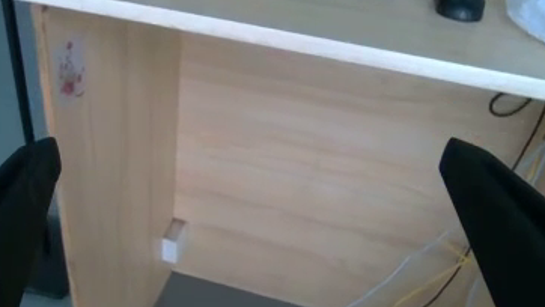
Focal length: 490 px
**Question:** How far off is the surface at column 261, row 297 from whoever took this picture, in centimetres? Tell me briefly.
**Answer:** 132.8 cm, roughly.

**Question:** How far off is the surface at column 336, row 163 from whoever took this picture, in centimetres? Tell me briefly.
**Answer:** 107.0 cm, roughly.

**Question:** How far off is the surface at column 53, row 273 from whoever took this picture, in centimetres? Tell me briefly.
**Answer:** 127.7 cm, roughly.

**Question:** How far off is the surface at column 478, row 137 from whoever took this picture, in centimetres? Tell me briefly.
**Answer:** 98.6 cm, roughly.

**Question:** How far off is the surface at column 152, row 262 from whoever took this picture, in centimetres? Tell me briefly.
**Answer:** 114.0 cm, roughly.

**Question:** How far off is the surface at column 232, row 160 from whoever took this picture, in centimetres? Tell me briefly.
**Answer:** 111.0 cm, roughly.

